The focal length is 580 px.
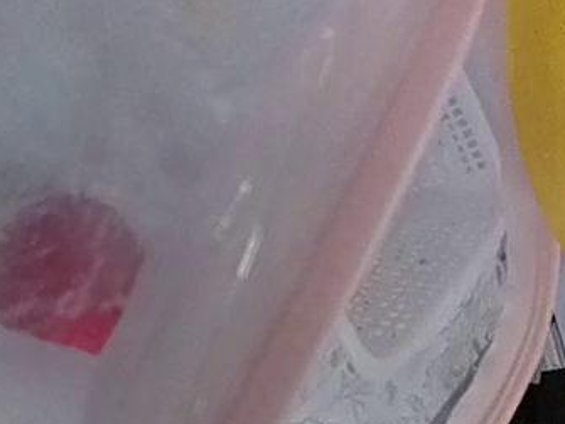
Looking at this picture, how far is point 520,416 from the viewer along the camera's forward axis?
552 millimetres

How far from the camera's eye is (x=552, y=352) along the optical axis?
2.428 feet

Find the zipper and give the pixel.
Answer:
(537, 326)

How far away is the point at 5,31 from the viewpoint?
12.71 inches

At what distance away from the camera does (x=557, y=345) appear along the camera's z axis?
0.752 m
